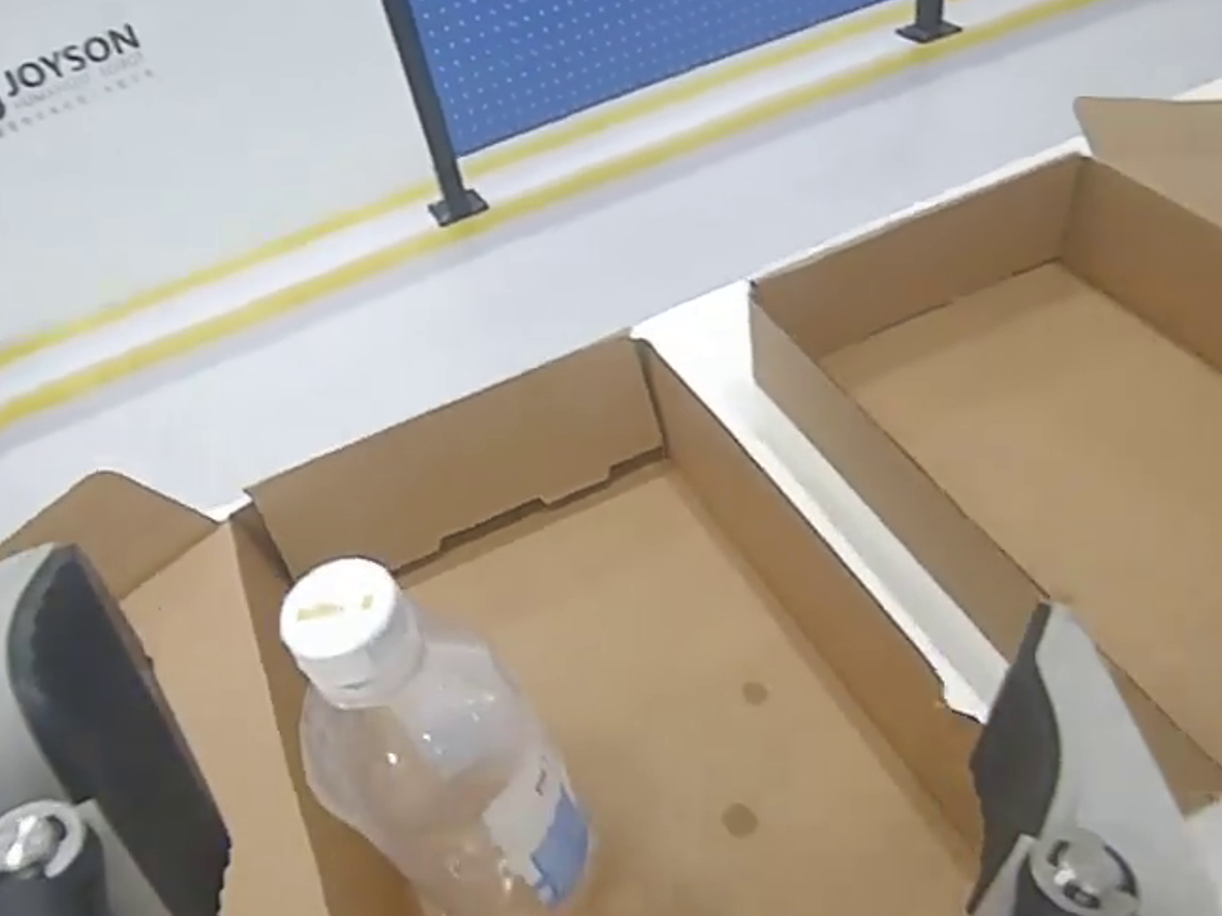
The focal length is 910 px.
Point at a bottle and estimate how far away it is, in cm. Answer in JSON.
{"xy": [425, 750], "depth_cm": 23.3}
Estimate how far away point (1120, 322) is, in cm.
48.5
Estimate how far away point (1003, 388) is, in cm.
47.0
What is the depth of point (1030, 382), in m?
0.47
